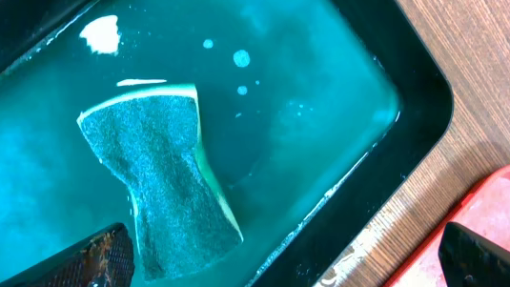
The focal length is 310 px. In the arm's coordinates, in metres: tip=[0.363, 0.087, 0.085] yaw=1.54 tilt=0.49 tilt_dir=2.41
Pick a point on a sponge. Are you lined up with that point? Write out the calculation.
Sponge: pixel (140, 129)
Where the gripper would land: (233, 173)
Gap right in the image: about -0.047 m
Gap up in the image: about 0.030 m
Image right, in the arm's axes = (cos(yaw), sin(yaw)) = (cos(1.54), sin(1.54)) = (0.031, 1.000)
Image up, in the arm's axes = (-sin(yaw), cos(yaw)) = (-1.000, 0.031)
Move = gap right * image right + gap up * image up = -0.047 * (0.031, 1.000) + 0.030 * (-1.000, 0.031) = (-0.031, -0.046) m
New position = tip + move = (0.363, 0.087) + (-0.031, -0.046) = (0.332, 0.041) m
Length of the move = sqrt((-0.031)^2 + (-0.046)^2) = 0.055 m
Lined up (within 0.02 m)? 0.055 >= 0.02, so no
